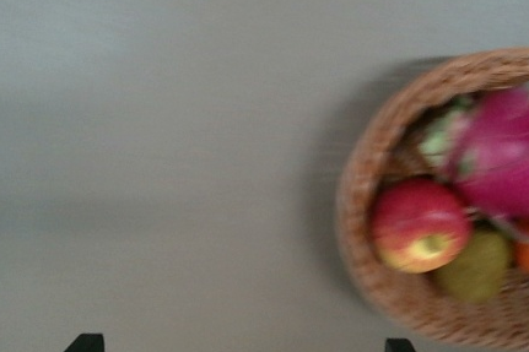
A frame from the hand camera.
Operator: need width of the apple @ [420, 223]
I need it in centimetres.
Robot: 7.4 centimetres.
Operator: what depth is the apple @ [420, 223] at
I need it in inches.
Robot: 14.2 inches.
